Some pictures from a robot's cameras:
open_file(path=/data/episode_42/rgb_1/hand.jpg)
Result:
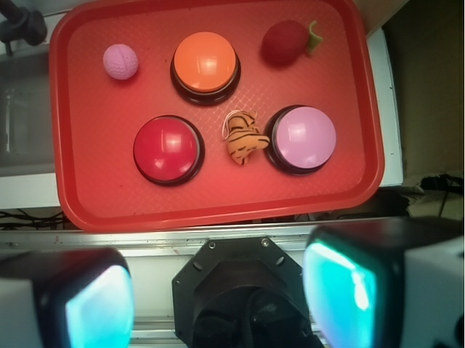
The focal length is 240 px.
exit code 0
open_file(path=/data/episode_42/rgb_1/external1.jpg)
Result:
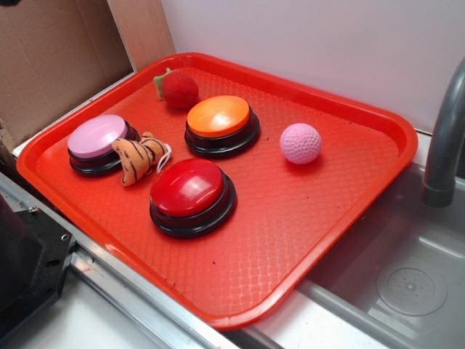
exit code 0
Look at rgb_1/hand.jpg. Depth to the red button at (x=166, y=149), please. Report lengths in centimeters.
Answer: 28.1 centimetres
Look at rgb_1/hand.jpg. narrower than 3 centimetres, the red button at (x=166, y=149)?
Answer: no
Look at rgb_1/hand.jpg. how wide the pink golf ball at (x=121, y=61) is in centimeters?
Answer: 4.1 centimetres
